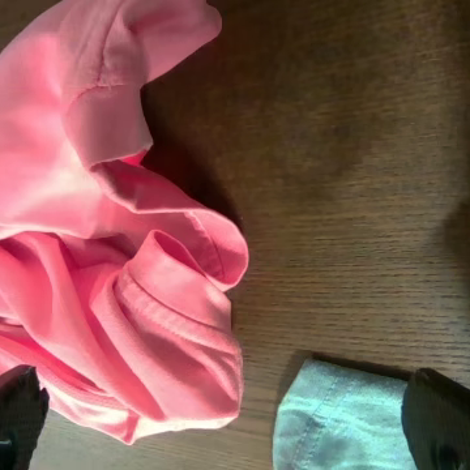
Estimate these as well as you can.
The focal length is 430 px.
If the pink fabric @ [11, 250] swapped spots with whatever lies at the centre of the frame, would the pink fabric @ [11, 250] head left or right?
right

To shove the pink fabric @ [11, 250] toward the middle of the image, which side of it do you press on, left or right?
left

